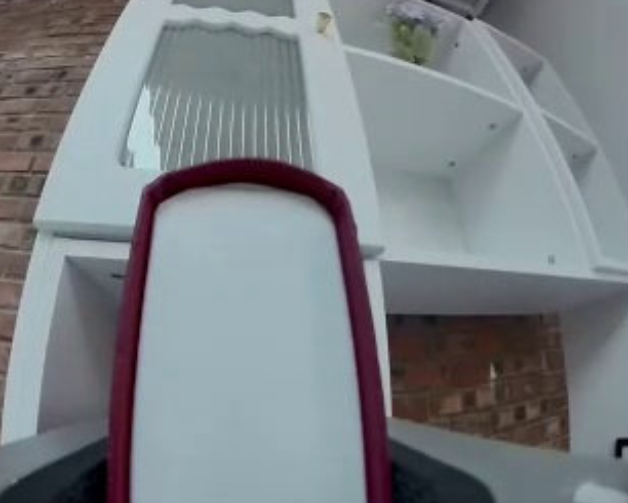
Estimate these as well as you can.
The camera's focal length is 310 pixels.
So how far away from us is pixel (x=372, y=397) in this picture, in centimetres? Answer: About 7.3 centimetres
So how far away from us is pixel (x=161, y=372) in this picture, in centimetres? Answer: About 6.6 centimetres
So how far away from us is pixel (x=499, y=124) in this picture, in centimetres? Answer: About 56.9 centimetres
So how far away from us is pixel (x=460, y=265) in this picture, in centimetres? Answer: About 32.5 centimetres
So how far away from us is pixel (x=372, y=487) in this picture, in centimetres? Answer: About 6.6 centimetres
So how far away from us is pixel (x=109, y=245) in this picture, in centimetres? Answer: About 21.2 centimetres
